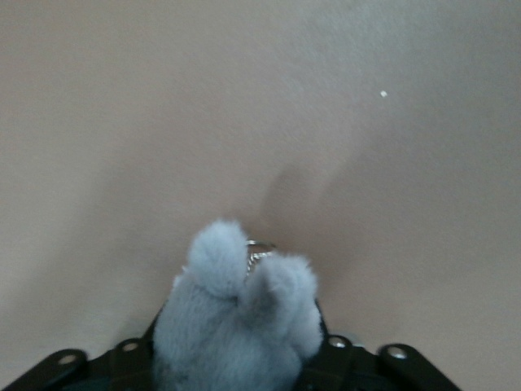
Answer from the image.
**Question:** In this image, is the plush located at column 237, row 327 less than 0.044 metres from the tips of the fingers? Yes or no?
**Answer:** No

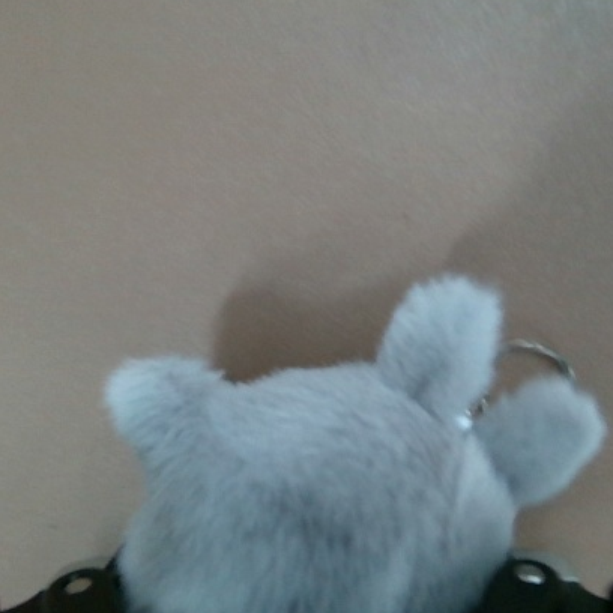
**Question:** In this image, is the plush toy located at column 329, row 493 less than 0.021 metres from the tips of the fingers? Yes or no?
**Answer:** No

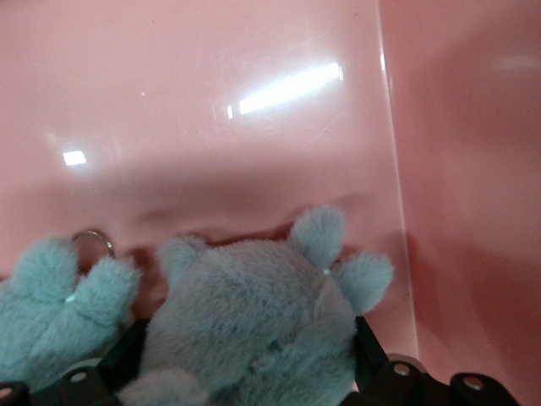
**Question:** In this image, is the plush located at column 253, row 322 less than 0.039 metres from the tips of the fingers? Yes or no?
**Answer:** No

